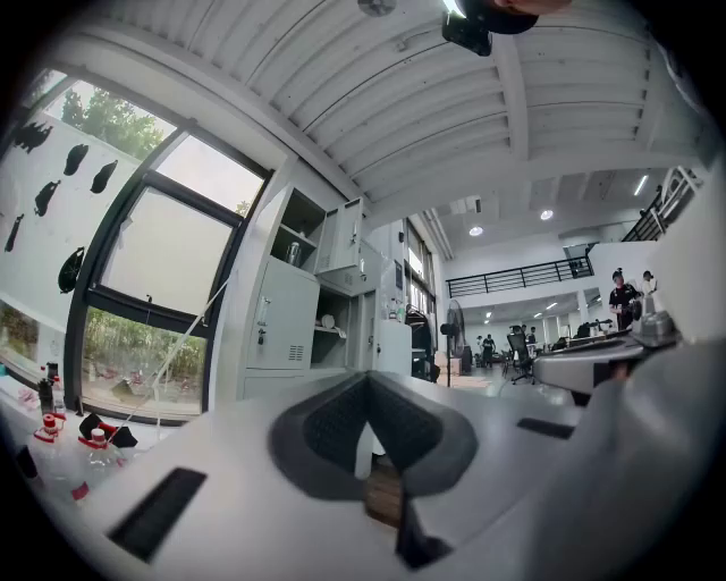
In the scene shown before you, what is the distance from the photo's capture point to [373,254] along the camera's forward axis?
1337 millimetres

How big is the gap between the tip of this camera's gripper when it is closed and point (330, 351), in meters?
0.993

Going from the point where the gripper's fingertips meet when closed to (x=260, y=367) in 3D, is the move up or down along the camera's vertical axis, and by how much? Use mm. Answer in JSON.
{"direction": "down", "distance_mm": 228}

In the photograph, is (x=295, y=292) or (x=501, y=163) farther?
(x=501, y=163)

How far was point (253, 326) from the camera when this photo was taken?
0.556 meters

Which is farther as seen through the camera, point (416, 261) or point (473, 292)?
point (473, 292)

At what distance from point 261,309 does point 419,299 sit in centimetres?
436.7

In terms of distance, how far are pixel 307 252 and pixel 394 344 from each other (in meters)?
0.915

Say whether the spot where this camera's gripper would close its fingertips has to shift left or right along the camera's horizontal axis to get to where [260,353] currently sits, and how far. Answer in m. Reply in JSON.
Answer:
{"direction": "left", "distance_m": 0.387}

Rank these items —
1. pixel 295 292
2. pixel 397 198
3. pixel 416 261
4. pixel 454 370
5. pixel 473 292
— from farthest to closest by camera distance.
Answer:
pixel 473 292
pixel 416 261
pixel 454 370
pixel 397 198
pixel 295 292

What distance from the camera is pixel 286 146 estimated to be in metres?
1.233

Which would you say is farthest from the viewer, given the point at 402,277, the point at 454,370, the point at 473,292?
the point at 473,292

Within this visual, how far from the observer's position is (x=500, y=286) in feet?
17.270

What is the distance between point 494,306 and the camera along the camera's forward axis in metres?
4.888

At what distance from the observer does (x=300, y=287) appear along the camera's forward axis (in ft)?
2.470

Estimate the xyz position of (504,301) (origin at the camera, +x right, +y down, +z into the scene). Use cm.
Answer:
(474.2, 35.5, 481.6)

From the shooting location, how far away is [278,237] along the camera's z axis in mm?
822

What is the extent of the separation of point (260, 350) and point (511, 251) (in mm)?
7692

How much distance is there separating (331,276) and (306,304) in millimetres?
234

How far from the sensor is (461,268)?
20.749ft

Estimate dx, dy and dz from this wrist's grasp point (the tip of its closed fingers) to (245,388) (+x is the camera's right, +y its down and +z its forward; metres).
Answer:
(-0.419, 0.290, 0.372)

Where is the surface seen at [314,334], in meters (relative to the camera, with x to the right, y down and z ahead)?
(-0.344, 0.309, 1.171)

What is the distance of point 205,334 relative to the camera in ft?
2.795

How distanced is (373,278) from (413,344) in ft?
5.847

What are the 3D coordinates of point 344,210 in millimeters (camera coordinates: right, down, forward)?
(-105, -444, 893)

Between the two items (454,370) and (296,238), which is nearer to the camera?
(296,238)

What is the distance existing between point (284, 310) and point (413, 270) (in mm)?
4072
